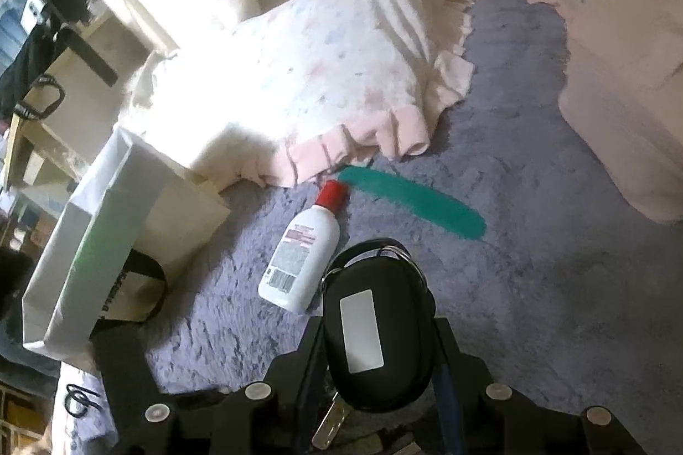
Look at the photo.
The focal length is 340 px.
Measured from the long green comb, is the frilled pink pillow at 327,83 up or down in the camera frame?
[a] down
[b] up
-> b
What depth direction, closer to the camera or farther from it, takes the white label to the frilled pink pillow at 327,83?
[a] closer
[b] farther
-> b
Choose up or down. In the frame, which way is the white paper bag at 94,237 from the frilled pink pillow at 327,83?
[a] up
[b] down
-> b
